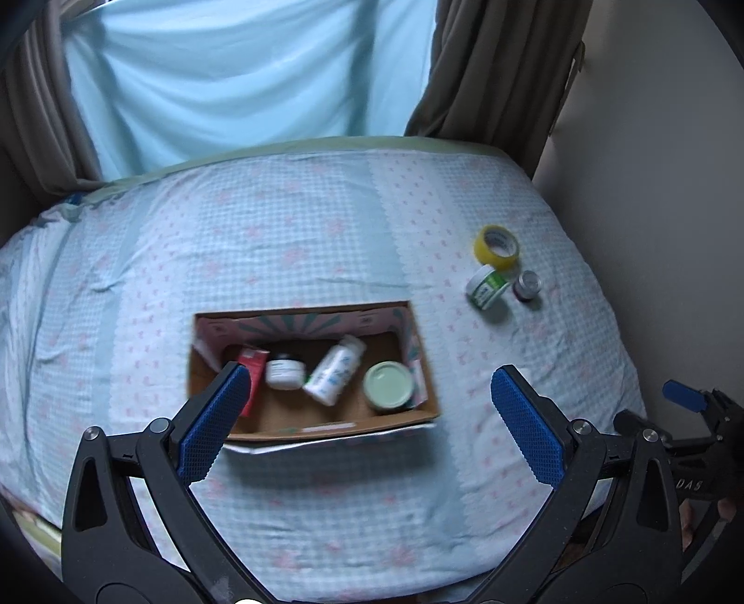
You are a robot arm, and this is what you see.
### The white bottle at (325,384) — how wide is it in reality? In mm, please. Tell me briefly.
That'd be about 46 mm.

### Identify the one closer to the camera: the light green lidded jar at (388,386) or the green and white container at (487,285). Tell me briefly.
Should be the light green lidded jar.

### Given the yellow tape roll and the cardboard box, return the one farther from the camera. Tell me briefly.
Probably the yellow tape roll.

